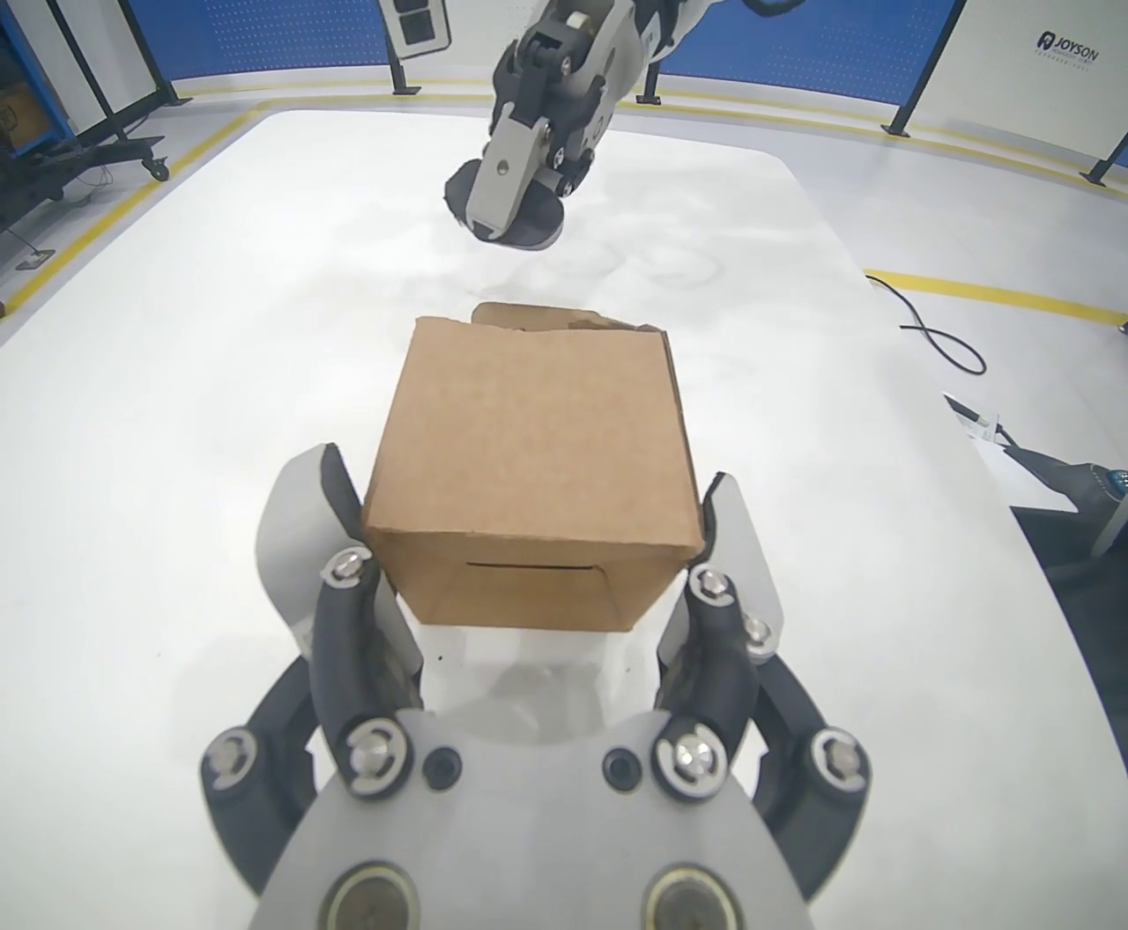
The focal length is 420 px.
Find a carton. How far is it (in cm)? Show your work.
Location: (530, 457)
Edge pixels: (375, 459), (695, 475)
Size in the image = √((695 − 375)² + (475 − 459)²) = 320 px
Actual size ≈ 7.6 cm
Distance from the camera = focal length × actual size / size in the image = 420 × 7.6 / 320 = 10.0 cm
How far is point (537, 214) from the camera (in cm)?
20.3
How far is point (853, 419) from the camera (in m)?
0.233
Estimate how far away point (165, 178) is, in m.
1.757
